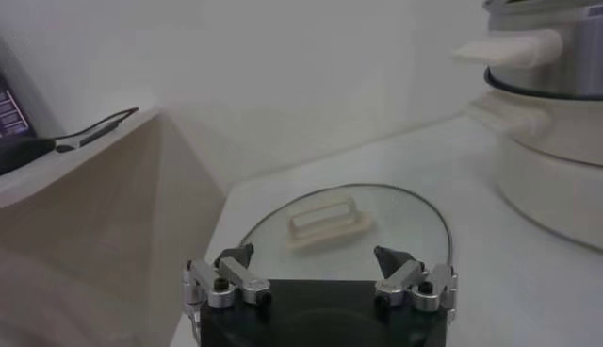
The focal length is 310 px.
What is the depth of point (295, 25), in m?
0.533
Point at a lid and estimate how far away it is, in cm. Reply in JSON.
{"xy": [315, 239], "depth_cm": 36.4}
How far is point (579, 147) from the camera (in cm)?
24.2
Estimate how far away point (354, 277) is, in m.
0.338
